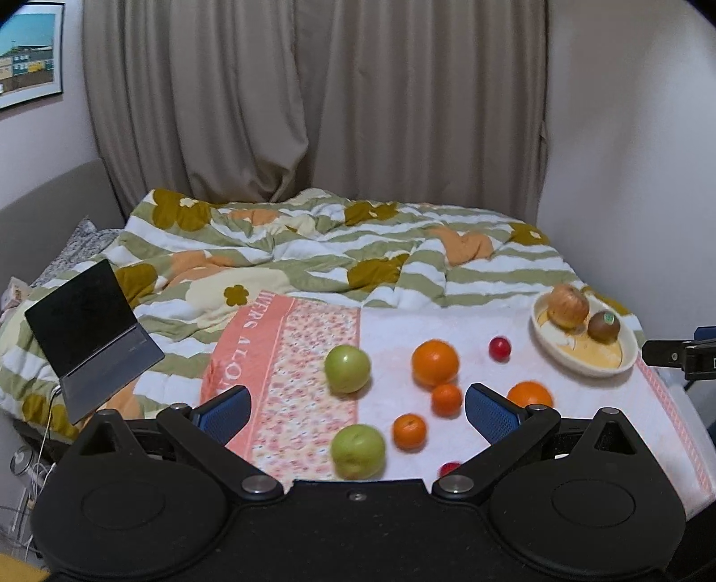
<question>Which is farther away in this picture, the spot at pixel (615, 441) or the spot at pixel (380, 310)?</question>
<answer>spot at pixel (380, 310)</answer>
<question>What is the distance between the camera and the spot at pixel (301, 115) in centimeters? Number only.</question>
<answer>119</answer>
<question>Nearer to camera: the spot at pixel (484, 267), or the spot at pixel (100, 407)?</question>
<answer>spot at pixel (100, 407)</answer>
